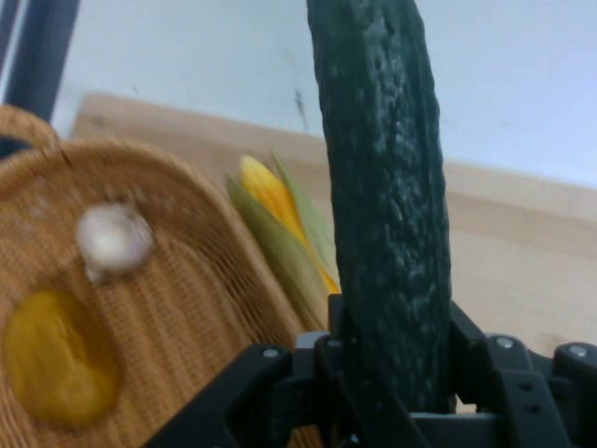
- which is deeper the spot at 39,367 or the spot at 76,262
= spot at 76,262
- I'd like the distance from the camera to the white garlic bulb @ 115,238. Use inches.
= 14.4
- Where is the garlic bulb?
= In the wicker basket.
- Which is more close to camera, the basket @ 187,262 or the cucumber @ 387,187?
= cucumber
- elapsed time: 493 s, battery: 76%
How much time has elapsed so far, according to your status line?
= 493 seconds have elapsed.
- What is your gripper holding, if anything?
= My gripper appears to be holding a dark green cucumber.
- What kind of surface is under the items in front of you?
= They are on a light wooden board on a white surface.
